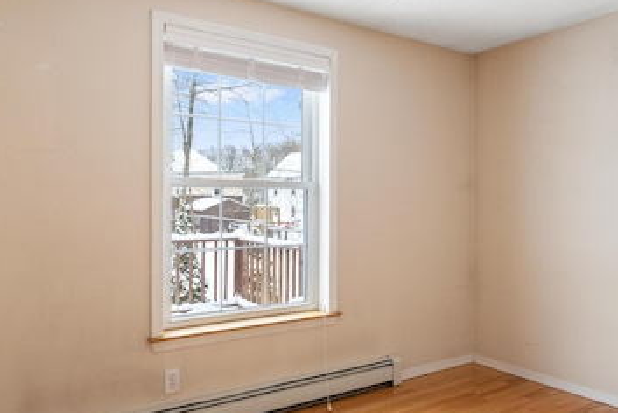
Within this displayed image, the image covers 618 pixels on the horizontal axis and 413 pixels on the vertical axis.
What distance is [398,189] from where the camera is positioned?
12.7ft

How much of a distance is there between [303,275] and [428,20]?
6.31 ft

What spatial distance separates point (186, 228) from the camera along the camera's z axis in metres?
3.23

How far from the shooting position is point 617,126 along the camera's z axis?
10.3 ft

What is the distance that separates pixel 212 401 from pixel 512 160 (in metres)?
2.65

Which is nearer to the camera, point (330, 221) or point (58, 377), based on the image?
point (58, 377)

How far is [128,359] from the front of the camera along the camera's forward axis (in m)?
2.97

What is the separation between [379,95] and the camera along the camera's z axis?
12.4ft

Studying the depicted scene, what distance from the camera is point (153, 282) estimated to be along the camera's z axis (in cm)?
301

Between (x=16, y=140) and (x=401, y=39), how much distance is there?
2.54 metres

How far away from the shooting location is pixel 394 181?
385 cm

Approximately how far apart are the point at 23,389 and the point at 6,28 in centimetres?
167

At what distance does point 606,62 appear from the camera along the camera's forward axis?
320cm

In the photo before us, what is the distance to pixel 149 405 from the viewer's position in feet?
9.90

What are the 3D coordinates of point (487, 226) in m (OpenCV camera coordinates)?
(1.45, 0.16, 4.14)

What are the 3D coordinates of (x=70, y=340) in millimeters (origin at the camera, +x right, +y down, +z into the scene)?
(-1132, 645, 2820)

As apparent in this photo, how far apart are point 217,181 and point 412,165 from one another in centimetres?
147

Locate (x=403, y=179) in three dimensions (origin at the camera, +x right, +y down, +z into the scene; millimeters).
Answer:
(715, -204, 3891)

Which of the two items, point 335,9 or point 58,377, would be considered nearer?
point 58,377

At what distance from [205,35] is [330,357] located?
2156 mm

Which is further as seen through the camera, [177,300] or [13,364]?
[177,300]
